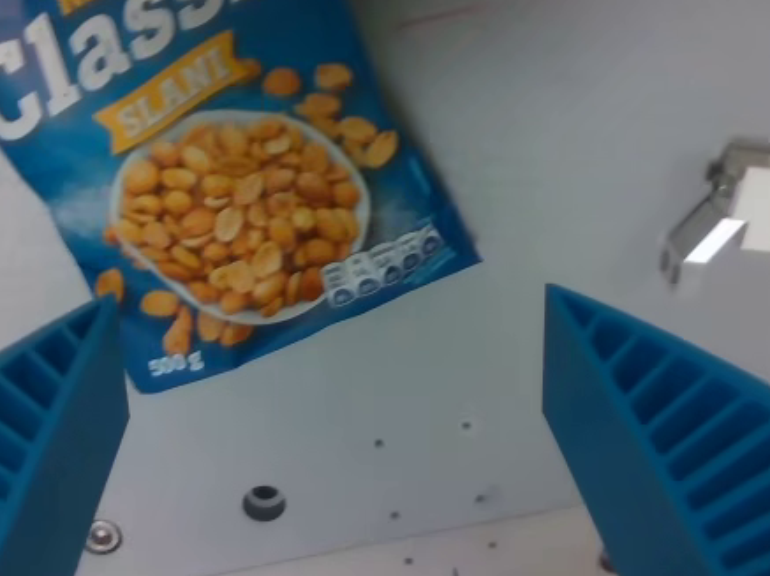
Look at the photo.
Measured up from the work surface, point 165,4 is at 3.8 cm.
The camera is 37.0 cm above the work surface.
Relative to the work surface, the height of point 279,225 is 2.6 cm.
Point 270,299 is 2.4 cm above the work surface.
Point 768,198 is 1.9 cm above the work surface.
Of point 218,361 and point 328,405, point 218,361 is higher.
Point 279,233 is 2.6 cm above the work surface.
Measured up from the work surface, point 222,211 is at 3.0 cm.
